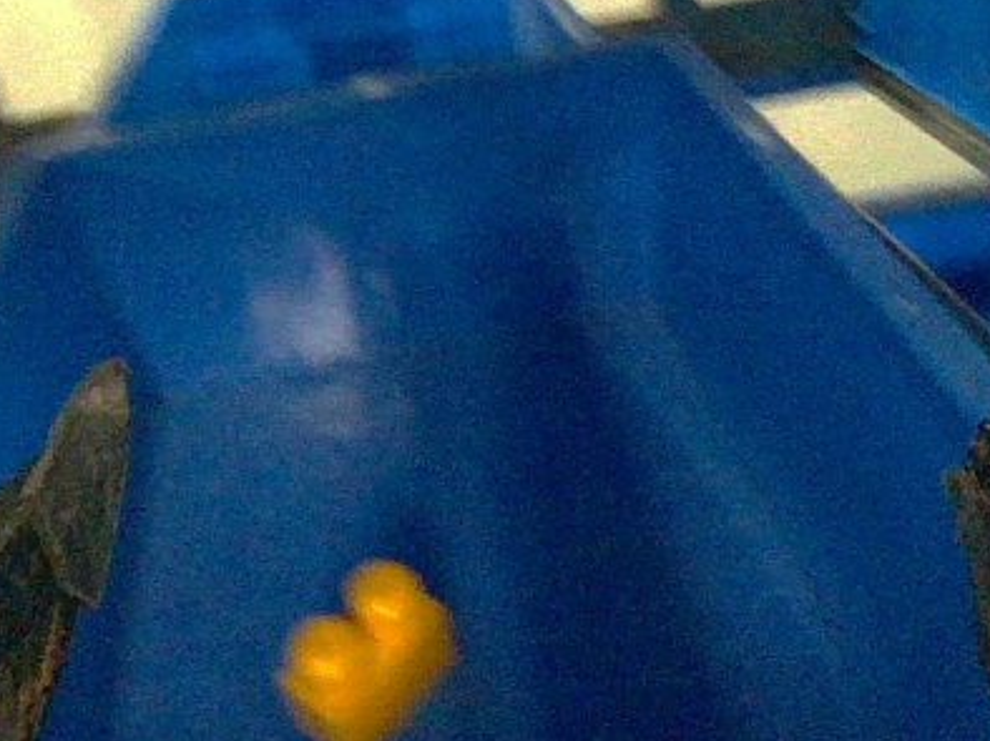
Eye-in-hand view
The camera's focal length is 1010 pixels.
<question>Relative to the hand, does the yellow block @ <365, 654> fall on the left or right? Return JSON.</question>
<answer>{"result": "left"}</answer>
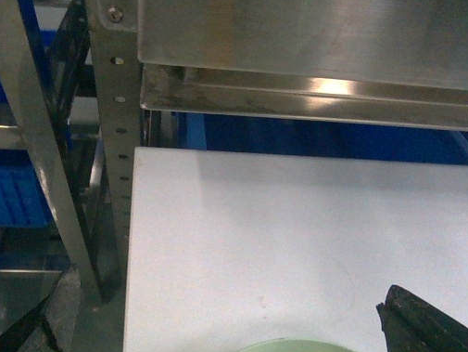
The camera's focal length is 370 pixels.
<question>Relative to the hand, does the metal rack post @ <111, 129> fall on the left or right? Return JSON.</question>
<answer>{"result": "left"}</answer>
